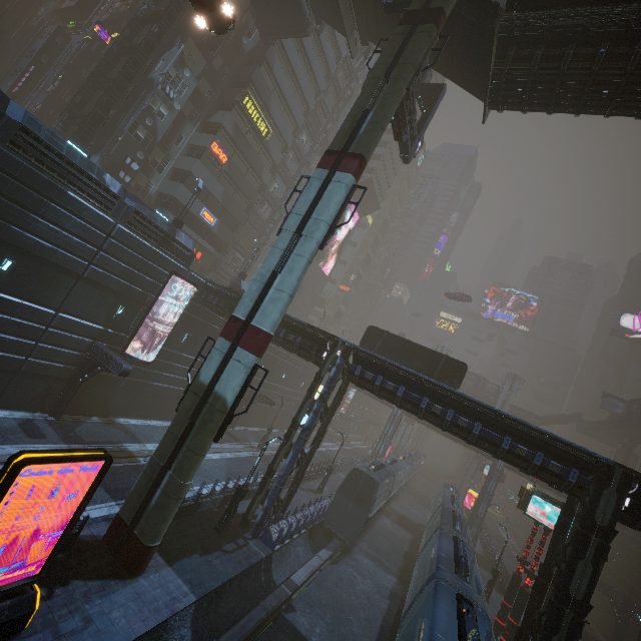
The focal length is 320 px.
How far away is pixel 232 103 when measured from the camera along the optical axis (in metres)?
33.3

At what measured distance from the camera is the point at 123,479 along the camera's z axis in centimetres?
1700

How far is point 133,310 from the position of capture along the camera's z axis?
21688 millimetres

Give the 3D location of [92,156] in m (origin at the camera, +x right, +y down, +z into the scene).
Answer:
(-18.87, -13.56, 26.55)

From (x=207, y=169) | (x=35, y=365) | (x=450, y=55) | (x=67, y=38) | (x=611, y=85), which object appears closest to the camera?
(x=611, y=85)

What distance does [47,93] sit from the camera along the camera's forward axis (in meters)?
35.5

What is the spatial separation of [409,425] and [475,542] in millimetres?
28377

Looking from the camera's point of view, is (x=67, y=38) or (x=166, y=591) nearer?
(x=166, y=591)

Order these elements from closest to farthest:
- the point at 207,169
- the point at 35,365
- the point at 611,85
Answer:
the point at 611,85, the point at 35,365, the point at 207,169

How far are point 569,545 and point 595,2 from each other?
2410 cm

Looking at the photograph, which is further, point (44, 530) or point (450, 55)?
point (450, 55)

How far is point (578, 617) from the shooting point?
12461 mm

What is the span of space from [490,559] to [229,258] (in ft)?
157

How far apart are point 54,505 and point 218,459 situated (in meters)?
13.3

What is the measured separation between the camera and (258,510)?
21062 mm

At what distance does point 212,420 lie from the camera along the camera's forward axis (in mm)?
12578

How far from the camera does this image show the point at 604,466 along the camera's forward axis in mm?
13625

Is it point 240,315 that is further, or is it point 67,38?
point 67,38

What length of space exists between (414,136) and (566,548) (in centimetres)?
2347

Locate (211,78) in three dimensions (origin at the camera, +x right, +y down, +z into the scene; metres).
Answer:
(-11.14, -24.79, 32.84)

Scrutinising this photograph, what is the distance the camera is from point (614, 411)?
1844 inches

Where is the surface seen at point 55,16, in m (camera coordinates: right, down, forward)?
(-35.28, -40.49, 42.69)

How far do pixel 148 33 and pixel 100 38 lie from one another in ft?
45.7
